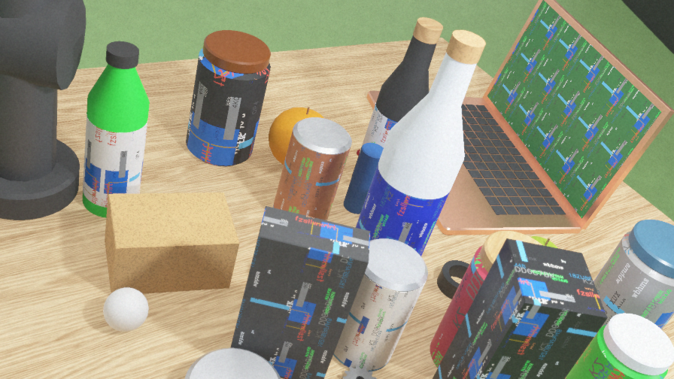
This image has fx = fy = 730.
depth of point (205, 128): 33.9 inches
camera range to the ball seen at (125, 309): 25.4 inches
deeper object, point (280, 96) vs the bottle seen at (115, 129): Point (280, 96)
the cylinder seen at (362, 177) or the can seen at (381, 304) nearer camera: The can
